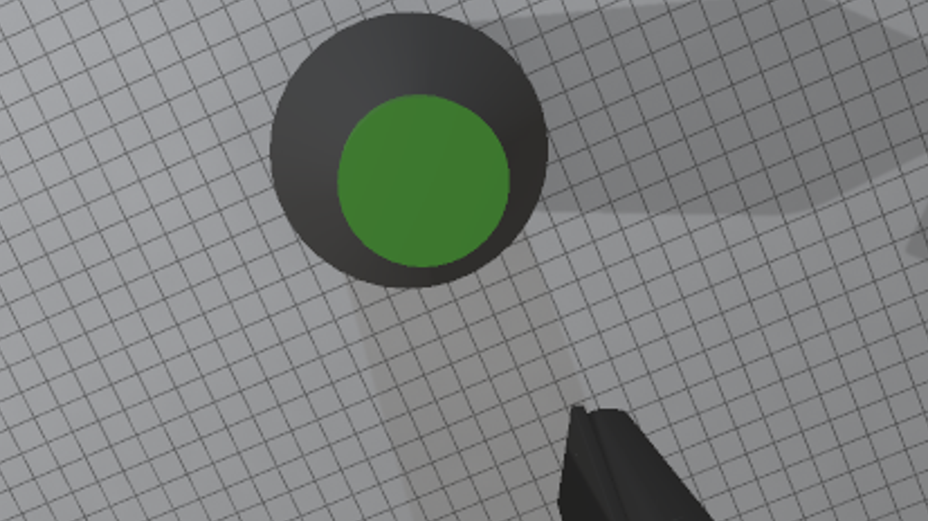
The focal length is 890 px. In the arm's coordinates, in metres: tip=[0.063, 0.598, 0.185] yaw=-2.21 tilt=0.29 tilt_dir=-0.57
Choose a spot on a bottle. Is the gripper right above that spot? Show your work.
Bottle: pixel (410, 151)
Spot straight below the gripper: (326, 208)
Error right in the picture ≈ 0.021 m
Error up in the picture ≈ 0.038 m
Picture right, in the arm's axes = (cos(yaw), sin(yaw)) = (cos(-2.21), sin(-2.21)) = (-0.597, -0.803)
Picture up, in the arm's axes = (-sin(yaw), cos(yaw)) = (0.803, -0.597)
Move = error right · picture right + error up · picture up = 0.021 · (-0.597, -0.803) + 0.038 · (0.803, -0.597) = (0.018, -0.040) m
Target = tip + move = (0.063, 0.598) + (0.018, -0.040) = (0.081, 0.558) m
Distance to move = √(0.018² + (-0.040)²) = 0.044 m
Lined up (within 0.02 m)? 0.044 ≥ 0.02, so no
